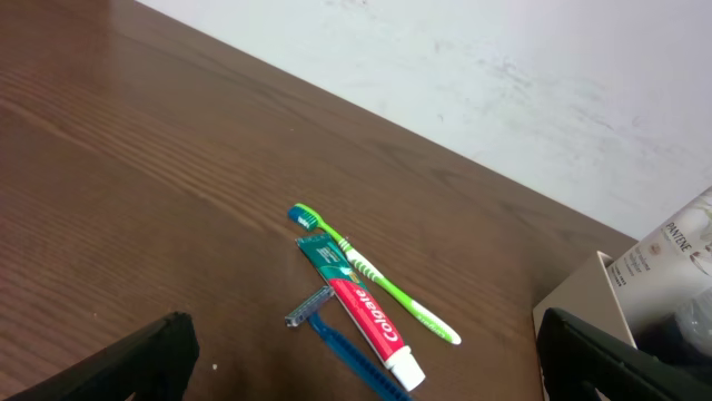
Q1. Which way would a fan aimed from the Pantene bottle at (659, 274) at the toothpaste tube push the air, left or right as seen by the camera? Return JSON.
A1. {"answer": "left"}

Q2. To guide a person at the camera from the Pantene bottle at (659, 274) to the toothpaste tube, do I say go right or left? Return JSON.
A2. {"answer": "left"}

